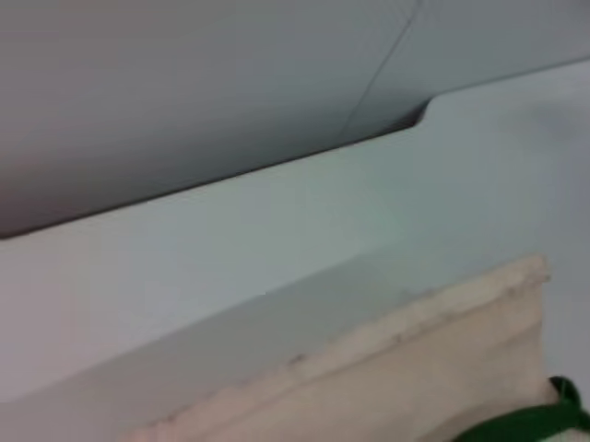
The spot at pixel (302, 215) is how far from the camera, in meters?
0.337 meters.
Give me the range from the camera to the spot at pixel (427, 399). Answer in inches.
11.4 inches.
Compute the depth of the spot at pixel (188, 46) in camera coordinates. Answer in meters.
0.266 meters.
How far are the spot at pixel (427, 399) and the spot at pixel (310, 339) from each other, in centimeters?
6.7 centimeters.
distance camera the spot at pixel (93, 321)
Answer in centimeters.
25.7 centimeters.
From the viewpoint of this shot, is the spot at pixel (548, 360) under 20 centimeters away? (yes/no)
No.
